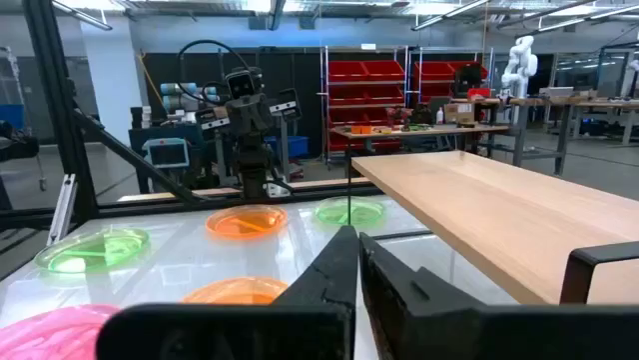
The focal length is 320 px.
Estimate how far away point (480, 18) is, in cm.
509.5
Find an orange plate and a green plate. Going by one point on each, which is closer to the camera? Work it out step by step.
Orange plate: at (250, 221), depth ≈ 63.5 cm
Green plate: at (90, 253), depth ≈ 52.9 cm
Comparison: 52.9 < 63.5
Closer: green plate
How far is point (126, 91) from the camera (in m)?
4.51
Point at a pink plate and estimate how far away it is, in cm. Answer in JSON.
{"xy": [54, 335], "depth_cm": 35.2}
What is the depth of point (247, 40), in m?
4.82
